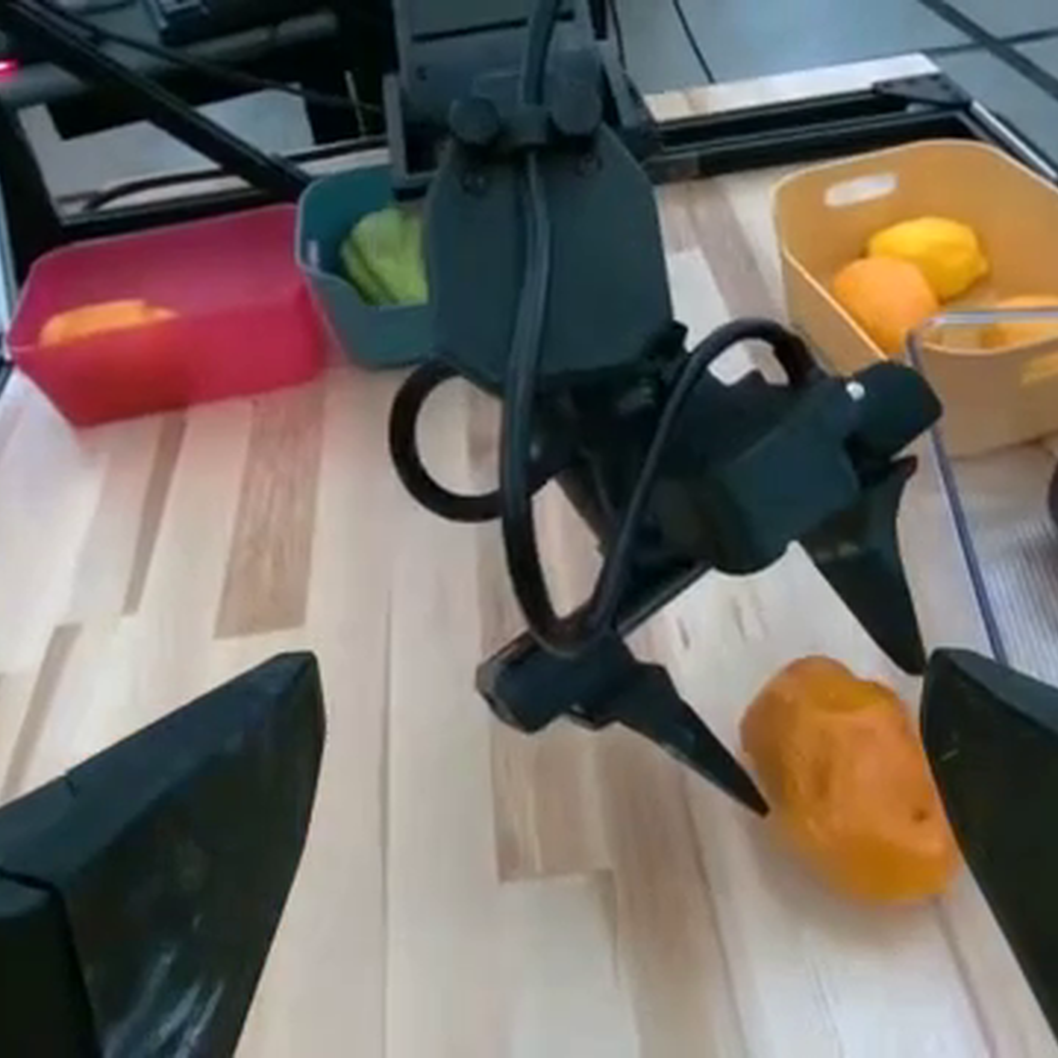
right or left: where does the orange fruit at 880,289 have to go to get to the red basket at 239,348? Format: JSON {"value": "left"}
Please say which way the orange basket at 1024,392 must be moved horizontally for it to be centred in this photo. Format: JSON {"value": "left"}
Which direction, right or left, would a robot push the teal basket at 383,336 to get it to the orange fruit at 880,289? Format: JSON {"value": "right"}
